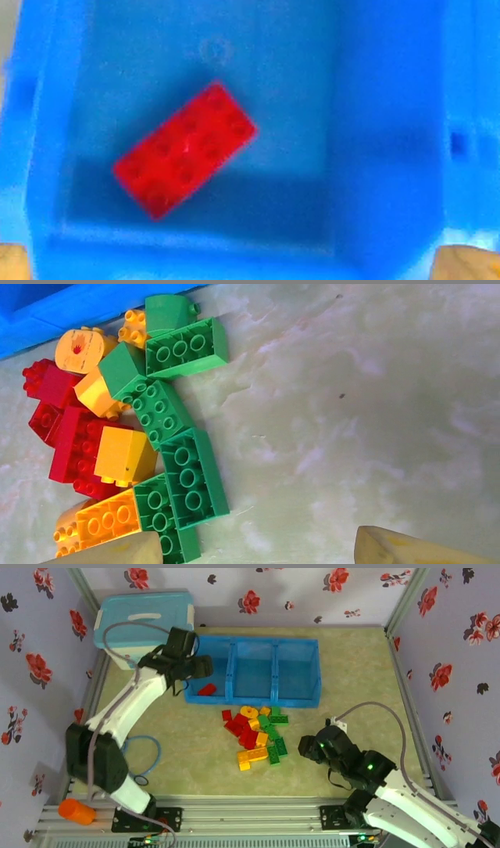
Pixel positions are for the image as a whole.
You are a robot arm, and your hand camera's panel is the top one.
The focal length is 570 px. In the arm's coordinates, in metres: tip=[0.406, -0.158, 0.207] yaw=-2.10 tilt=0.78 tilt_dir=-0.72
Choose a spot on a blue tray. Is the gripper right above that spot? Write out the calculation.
Blue tray: pixel (34, 77)
Where the gripper would land: (159, 217)
Offset right in the picture ≈ -0.045 m
Offset up in the picture ≈ 0.042 m
Picture right, in the arm's axes = (cos(yaw), sin(yaw)) = (cos(-2.10), sin(-2.10)) = (-0.505, -0.863)
Picture up, in the arm's axes = (-sin(yaw), cos(yaw)) = (0.863, -0.505)
Move = offset right · picture right + offset up · picture up = -0.045 · (-0.505, -0.863) + 0.042 · (0.863, -0.505) = (0.059, 0.018) m
New position = tip + move = (0.406, -0.158) + (0.059, 0.018) = (0.465, -0.140) m
Length of the move = √(0.059² + 0.018²) = 0.062 m
Lined up (within 0.02 m)? 0.062 ≥ 0.02, so no
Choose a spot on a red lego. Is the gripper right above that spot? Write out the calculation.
Red lego: pixel (184, 148)
Where the gripper would land: (159, 217)
Offset right in the picture ≈ 0.010 m
Offset up in the picture ≈ 0.032 m
Picture right, in the arm's axes = (cos(yaw), sin(yaw)) = (cos(-2.10), sin(-2.10)) = (-0.505, -0.863)
Picture up, in the arm's axes = (-sin(yaw), cos(yaw)) = (0.863, -0.505)
Move = offset right · picture right + offset up · picture up = 0.010 · (-0.505, -0.863) + 0.032 · (0.863, -0.505) = (0.023, -0.025) m
New position = tip + move = (0.406, -0.158) + (0.023, -0.025) = (0.429, -0.183) m
Length of the move = √(0.023² + (-0.025)²) = 0.034 m
Lined up (within 0.02 m)? 0.034 ≥ 0.02, so no
